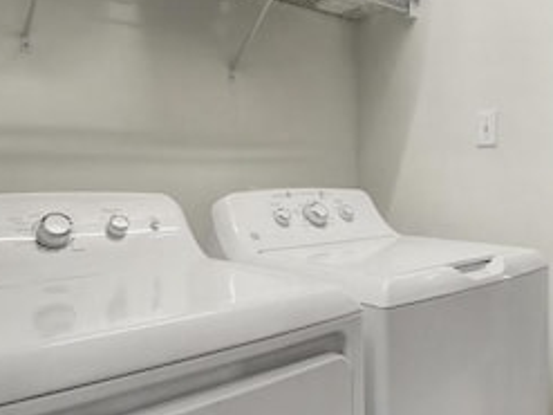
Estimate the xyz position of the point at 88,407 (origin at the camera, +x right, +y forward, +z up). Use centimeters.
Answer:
(-22, 70, -24)

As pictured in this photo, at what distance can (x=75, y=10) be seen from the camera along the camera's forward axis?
4.90 feet

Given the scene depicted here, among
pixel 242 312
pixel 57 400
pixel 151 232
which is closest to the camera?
pixel 57 400

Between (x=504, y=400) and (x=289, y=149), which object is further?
(x=289, y=149)

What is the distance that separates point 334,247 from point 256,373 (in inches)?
27.6

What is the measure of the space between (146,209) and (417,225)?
40.8 inches

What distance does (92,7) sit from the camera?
4.99ft

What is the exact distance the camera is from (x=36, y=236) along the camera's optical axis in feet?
3.61

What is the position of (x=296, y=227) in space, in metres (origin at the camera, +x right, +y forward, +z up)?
(0.06, 1.52, -0.05)

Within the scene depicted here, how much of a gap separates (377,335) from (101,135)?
953mm

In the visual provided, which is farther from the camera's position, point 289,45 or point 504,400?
point 289,45

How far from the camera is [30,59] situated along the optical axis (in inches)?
56.5

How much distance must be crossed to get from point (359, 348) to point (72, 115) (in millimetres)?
990

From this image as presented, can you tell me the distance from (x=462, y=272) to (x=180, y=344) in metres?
0.65

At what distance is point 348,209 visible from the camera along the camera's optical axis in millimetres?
1673

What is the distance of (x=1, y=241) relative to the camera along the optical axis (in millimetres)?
1073

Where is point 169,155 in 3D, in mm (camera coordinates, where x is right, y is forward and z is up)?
(-306, 1672, 157)

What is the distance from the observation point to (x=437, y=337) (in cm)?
108

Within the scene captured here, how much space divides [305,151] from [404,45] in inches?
20.4

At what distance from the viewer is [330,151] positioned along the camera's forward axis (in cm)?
206

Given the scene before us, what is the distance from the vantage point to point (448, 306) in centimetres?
109

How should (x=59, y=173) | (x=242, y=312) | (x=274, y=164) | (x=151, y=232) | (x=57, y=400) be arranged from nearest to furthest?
(x=57, y=400) → (x=242, y=312) → (x=151, y=232) → (x=59, y=173) → (x=274, y=164)

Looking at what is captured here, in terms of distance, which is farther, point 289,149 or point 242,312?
point 289,149
